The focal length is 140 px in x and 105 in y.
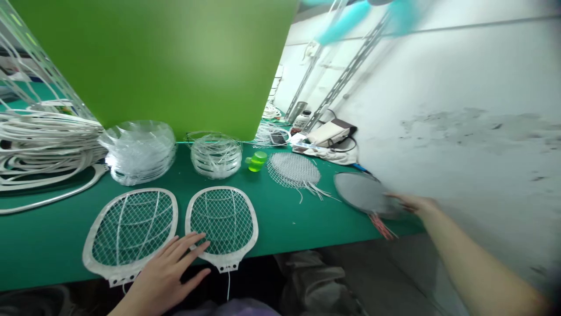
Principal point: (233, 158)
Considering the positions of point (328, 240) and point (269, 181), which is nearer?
point (328, 240)

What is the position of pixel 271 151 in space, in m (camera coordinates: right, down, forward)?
(0.179, -0.041, 0.646)

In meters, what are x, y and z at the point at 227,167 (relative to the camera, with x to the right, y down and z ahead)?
(-0.022, 0.041, 0.464)

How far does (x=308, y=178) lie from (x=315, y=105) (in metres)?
0.700

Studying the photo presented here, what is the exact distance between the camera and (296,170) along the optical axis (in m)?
0.546

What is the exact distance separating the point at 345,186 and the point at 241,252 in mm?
467

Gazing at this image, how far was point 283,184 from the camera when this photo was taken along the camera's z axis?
478mm

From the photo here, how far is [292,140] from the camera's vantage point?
0.735m

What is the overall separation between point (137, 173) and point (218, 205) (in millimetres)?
279

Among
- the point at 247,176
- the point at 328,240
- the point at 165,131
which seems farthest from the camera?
the point at 247,176

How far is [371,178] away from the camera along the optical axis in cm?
55.9

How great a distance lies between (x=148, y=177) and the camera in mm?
438

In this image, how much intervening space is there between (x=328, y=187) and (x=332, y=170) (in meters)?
0.134

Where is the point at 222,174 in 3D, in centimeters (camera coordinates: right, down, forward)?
(-3.8, 7.2, 44.6)

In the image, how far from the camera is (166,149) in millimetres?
432

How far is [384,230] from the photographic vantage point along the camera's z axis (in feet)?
1.259

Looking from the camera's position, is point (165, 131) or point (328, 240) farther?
point (165, 131)

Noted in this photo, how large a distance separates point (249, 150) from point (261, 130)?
185 mm

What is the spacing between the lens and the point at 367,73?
0.562m

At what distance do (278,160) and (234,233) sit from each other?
15.05 inches

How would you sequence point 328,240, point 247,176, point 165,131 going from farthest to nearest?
point 247,176, point 165,131, point 328,240

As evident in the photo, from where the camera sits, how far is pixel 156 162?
43.1 centimetres
